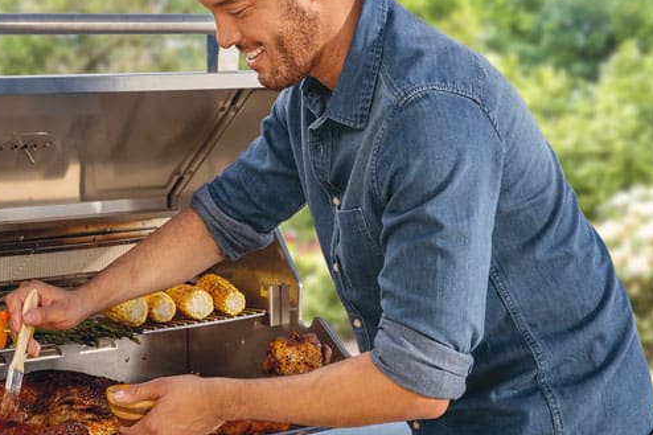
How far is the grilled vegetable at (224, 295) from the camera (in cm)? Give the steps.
Endpoints: (202, 275), (241, 314)
Real size ≈ 13.7 cm
Size in pixels = sqrt((241 - 202)^2 + (314 - 275)^2) = 55 px
Focal length ≈ 1430 px
Distance from the camera = focal length * real size / size in pixels = 1430 * 13.7 / 55 = 356.2 cm
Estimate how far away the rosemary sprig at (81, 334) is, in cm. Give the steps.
Endpoints: (35, 339), (136, 327)
Real size ≈ 23.0 cm
Size in pixels = sqrt((136 - 35)^2 + (339 - 327)^2) = 102 px
Distance from the camera = focal length * real size / size in pixels = 1430 * 23.0 / 102 = 322.5 cm
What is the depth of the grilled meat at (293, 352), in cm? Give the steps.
Endpoints: (263, 363), (332, 353)
Real size ≈ 16.8 cm
Size in pixels = sqrt((332 - 263)^2 + (363 - 353)^2) = 70 px
Distance from the camera = focal length * real size / size in pixels = 1430 * 16.8 / 70 = 343.2 cm
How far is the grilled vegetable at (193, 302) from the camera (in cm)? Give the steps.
Endpoints: (169, 296), (211, 296)
Real size ≈ 10.4 cm
Size in pixels = 211 - 169 = 42 px
Distance from the camera = focal length * real size / size in pixels = 1430 * 10.4 / 42 = 354.1 cm
